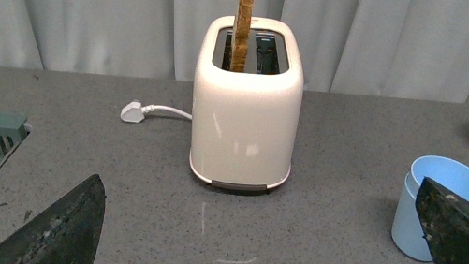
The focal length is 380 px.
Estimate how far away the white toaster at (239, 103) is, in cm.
43.7
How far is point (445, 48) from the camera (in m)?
0.654
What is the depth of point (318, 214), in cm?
46.4
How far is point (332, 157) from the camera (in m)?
0.562
